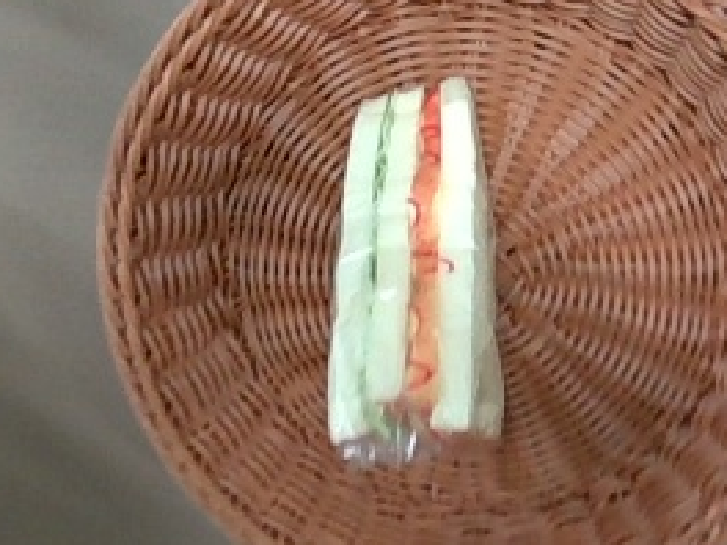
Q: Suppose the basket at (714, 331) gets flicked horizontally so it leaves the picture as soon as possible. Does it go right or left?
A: right
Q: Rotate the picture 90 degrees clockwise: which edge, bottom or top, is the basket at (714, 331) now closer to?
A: bottom
